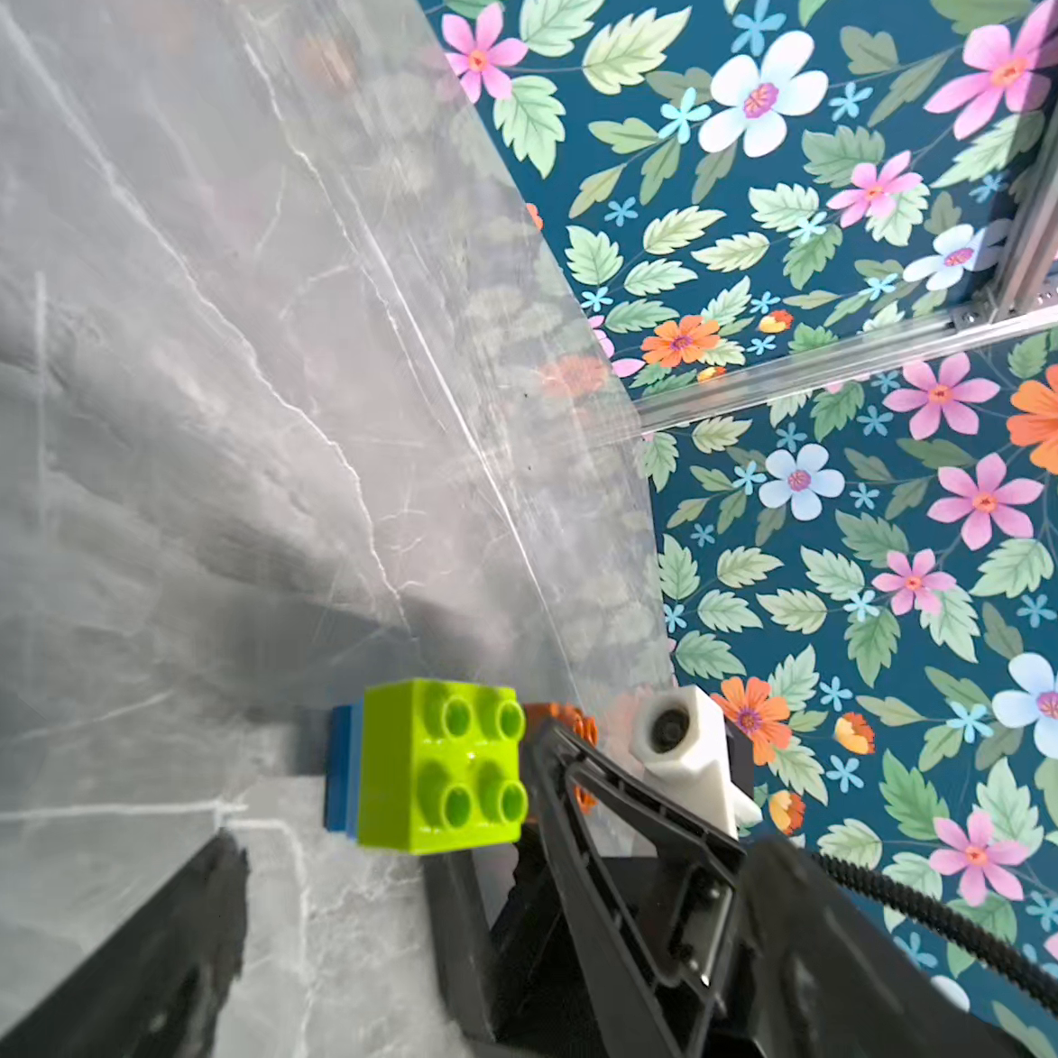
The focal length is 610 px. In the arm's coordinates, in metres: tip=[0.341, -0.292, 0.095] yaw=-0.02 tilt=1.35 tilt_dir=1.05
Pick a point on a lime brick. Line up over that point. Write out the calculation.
Lime brick: at (438, 789)
Spot straight below the gripper: (158, 879)
Error right in the image ≈ 0.011 m
Error up in the image ≈ 0.013 m
Image right, in the arm's axes = (cos(yaw), sin(yaw)) = (cos(-0.02), sin(-0.02)) = (1.000, -0.020)
Image up, in the arm's axes = (-sin(yaw), cos(yaw)) = (0.020, 1.000)
Move = error right * image right + error up * image up = 0.011 * (1.000, -0.020) + 0.013 * (0.020, 1.000) = (0.011, 0.013) m
Target = tip + move = (0.341, -0.292) + (0.011, 0.013) = (0.352, -0.279) m
Distance to move = sqrt(0.011^2 + 0.013^2) = 0.017 m
Lined up before moving (within 0.02 m)? 0.017 < 0.02, so yes
